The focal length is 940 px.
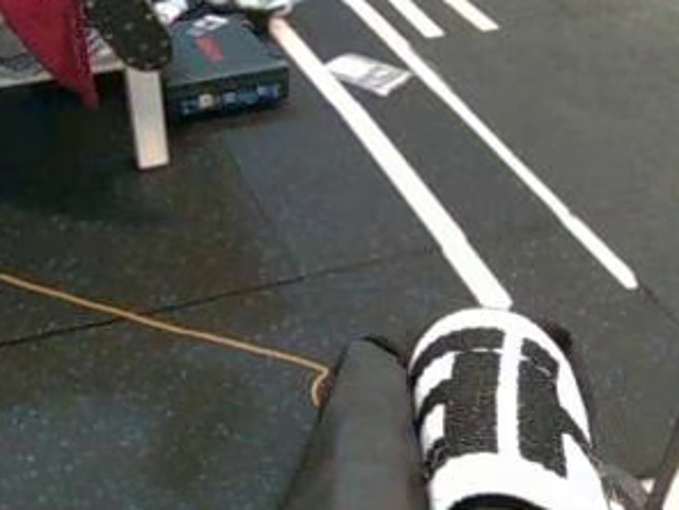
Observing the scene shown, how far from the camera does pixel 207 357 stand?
1.141 meters

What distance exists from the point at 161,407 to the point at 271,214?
1.275 feet

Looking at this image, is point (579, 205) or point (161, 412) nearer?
point (161, 412)

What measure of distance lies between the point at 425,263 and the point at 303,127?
1.268ft

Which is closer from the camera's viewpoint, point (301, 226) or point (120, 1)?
point (120, 1)

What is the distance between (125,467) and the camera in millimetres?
1007

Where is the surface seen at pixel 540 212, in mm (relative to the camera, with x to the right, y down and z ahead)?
(306, -64, 1407)

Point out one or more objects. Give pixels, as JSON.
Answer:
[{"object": "white lettered band", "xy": [505, 410]}]

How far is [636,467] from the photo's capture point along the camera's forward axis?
105.6 cm

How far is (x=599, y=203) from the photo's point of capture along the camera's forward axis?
1.440 m

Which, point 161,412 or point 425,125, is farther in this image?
point 425,125

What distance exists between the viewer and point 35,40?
109.0 cm

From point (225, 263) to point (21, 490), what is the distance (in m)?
0.422

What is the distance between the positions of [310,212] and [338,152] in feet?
0.554

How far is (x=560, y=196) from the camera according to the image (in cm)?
144.3

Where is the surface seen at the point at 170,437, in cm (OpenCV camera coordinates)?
(-18.9, 20.5, 104.1)

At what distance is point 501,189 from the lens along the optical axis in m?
1.448

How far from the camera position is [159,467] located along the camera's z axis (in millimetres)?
1010
